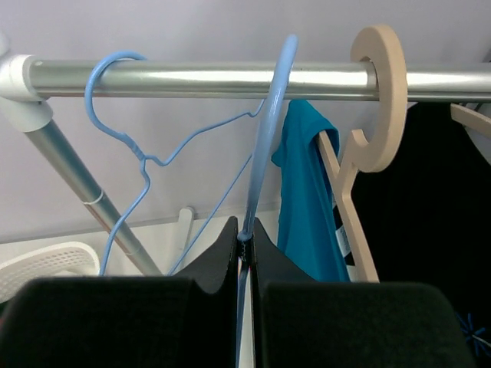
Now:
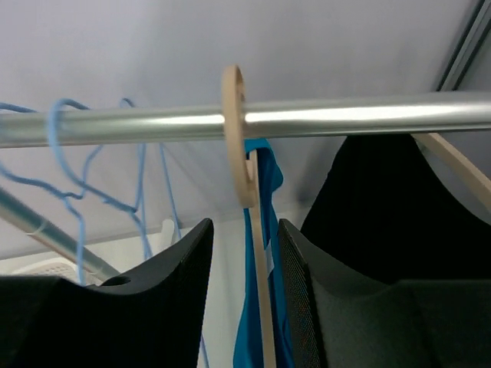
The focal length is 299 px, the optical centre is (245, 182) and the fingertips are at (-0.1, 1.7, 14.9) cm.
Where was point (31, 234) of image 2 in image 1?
[88, 204]
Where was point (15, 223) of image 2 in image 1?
[76, 189]
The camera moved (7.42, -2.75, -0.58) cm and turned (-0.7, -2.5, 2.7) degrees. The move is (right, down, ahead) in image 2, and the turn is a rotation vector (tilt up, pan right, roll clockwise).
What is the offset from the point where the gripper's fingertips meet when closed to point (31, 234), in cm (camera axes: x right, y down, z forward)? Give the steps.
In image 1: (88, 204)
Lens distortion: small
Without the rotation = (88, 204) rotated by (0.7, 2.5, -2.7) degrees = (106, 207)
Shift in x = 106 - 31 = 75 px
Pixels from centre = 106 - 245 = -139 px
Depth = (focal length × move right - pixels from centre × move ahead) / shift = (299 × 7.42 - (-139) × (-0.58)) / 75 = (2218.58 - 80.62) / 75 = 2137.96 / 75 = 28.5 cm
Right of the camera ≈ -20.6 cm
Down from the camera ≈ 5.1 cm
Offset = (right, down, depth) - fingertips = (-20.6, 5.1, 28.5) - (-0.1, 1.7, 14.9) = (-20.5, 3.4, 13.6) cm
Between the fingers? no
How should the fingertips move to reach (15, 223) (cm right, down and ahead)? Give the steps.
In image 1: (76, 189)
Lens distortion: small
Without the rotation = (76, 189) rotated by (0.7, 2.5, -2.7) degrees = (93, 193)
Shift in x = 93 - 15 = 78 px
Pixels from centre = 93 - 245 = -152 px
Depth = (focal length × move right - pixels from centre × move ahead) / shift = (299 × 7.42 - (-152) × (-0.58)) / 78 = (2218.58 - 88.16) / 78 = 2130.42 / 78 = 27.3 cm
Right of the camera ≈ -21.2 cm
Down from the camera ≈ 3.8 cm
Offset = (right, down, depth) - fingertips = (-21.2, 3.8, 27.3) - (-0.1, 1.7, 14.9) = (-21.1, 2.1, 12.4) cm
Between the fingers? no
